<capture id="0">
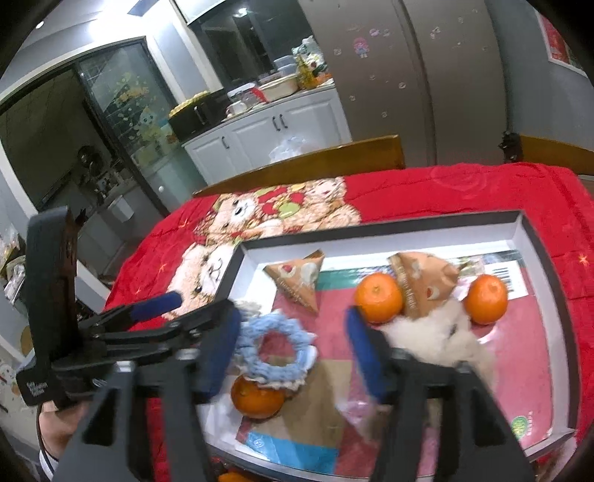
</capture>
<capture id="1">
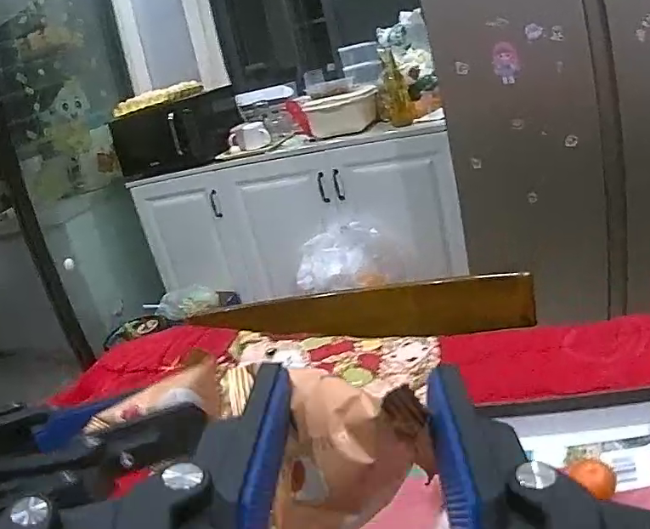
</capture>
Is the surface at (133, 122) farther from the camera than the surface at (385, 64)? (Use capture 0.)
Yes

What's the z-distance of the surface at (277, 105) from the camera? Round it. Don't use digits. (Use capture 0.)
One hundred twenty-six centimetres

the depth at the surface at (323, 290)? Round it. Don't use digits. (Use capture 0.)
Twenty-one centimetres

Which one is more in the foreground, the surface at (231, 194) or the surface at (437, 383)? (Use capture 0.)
The surface at (437, 383)

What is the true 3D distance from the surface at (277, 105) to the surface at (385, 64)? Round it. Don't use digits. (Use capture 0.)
Seventy-eight centimetres

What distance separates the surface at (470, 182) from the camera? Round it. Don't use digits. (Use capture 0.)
Twenty-three centimetres

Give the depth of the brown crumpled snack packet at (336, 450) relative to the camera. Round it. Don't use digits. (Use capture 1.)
Twelve centimetres

